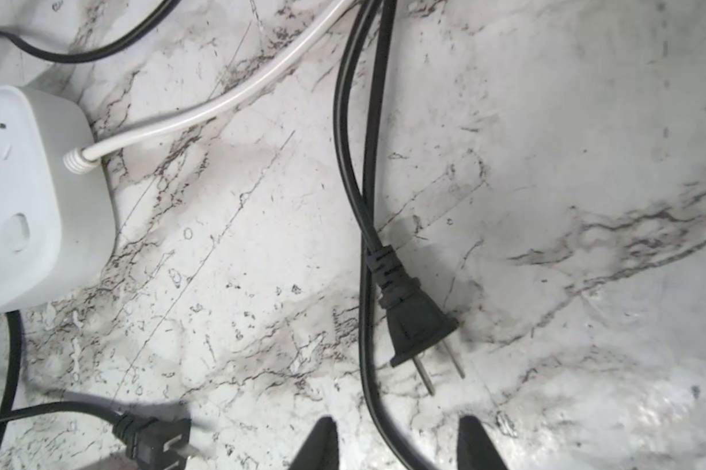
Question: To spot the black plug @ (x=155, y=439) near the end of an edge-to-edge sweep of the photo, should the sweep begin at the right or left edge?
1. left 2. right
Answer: 2.

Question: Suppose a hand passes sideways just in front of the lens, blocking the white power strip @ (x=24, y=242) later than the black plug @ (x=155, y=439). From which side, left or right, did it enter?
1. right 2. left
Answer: 1.

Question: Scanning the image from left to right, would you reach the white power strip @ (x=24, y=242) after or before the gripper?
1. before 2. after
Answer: 1.

